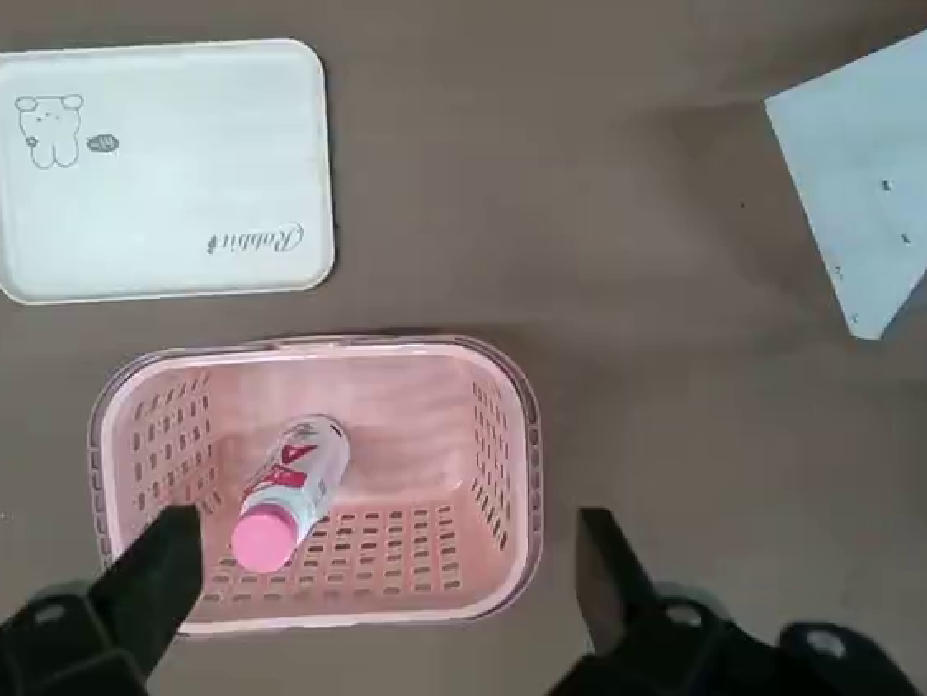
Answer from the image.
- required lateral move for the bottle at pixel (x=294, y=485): left
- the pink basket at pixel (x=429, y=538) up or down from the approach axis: down
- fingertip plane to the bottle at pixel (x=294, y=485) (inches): 10.5
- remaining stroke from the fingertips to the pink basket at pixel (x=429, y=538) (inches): 14.0
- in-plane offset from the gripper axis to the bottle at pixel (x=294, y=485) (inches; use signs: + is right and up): (-3.4, -4.1)
